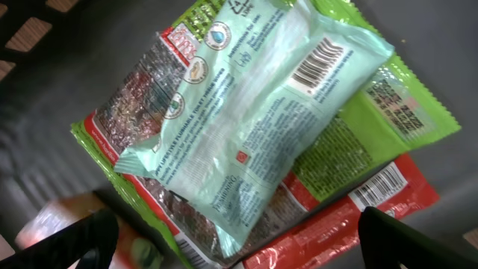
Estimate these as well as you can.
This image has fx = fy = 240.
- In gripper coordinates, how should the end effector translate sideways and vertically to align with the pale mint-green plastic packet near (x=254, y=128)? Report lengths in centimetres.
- Move 0.8cm to the right and 2.6cm up.
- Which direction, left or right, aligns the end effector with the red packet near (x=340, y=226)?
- Easy: right.
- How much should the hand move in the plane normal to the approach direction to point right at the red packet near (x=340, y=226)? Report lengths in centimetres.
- Go 6.3cm to the right and 4.3cm down.
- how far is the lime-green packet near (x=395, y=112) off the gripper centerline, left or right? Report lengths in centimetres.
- 7.8cm to the right.
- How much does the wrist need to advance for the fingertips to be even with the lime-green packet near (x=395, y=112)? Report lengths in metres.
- 0.042m more.
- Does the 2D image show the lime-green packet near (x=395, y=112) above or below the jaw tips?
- In the 2D image, the lime-green packet near (x=395, y=112) is above the jaw tips.
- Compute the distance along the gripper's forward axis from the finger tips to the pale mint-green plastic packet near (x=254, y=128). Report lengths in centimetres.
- 3.1cm from the fingertips.
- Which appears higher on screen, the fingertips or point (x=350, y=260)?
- In the 2D image, the fingertips appear higher than point (x=350, y=260).
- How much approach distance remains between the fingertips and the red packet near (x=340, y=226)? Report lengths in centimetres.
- 3.8cm forward.
